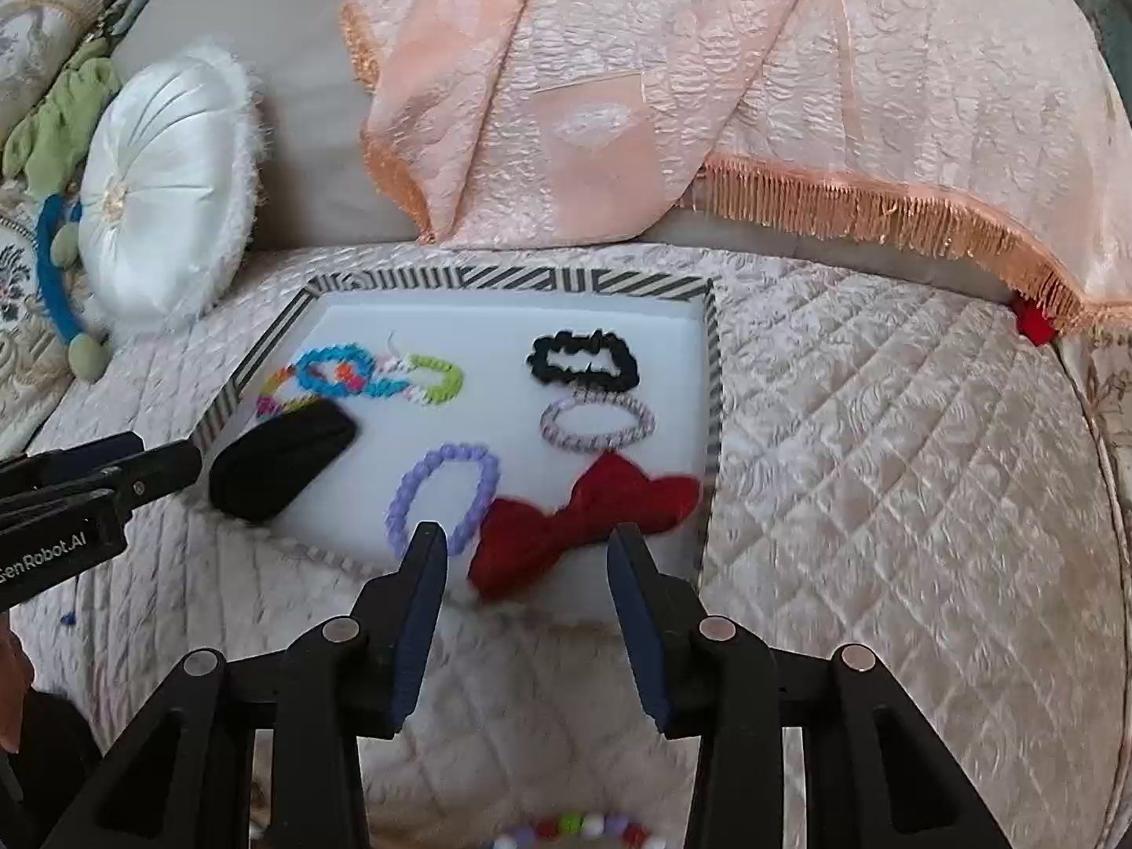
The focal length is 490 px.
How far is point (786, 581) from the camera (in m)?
0.20
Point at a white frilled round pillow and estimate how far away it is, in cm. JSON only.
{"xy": [168, 192], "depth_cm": 38.3}
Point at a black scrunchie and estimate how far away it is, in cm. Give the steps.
Location: (547, 372)
Endpoints: (533, 352), (637, 365)
Apparent size = sqrt((637 - 533)**2 + (365 - 352)**2) = 105 px
Physical size ~ 6.8 cm
Distance = focal length * physical size / apparent size = 490 * 6.8 / 105 = 31.7 cm
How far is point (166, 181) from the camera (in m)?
0.38
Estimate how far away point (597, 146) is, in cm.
33.8
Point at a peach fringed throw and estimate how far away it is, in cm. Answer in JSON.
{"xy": [779, 50], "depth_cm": 23.3}
